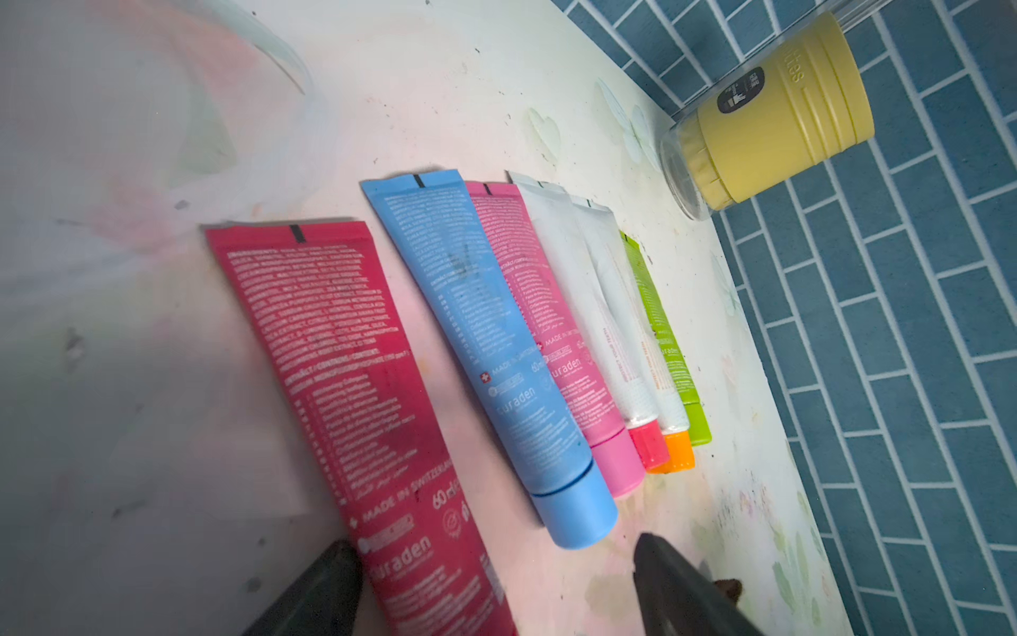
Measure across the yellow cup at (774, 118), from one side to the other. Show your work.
True span ~ 10.7 cm
Opposite edges: (750, 69), (801, 172)
Span in pixels = sqrt((801 - 750)**2 + (172 - 69)**2) = 115 px
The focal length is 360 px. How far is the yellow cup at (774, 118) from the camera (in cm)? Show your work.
Depth = focal length * true span / span in pixels = 360 * 10.7 / 115 = 33.5 cm
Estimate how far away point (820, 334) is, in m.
0.49
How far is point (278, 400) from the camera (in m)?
0.10
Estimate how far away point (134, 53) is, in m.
0.10
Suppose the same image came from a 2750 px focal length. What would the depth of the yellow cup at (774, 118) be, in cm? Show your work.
Depth = focal length * true span / span in pixels = 2750 * 10.7 / 115 = 255.9 cm
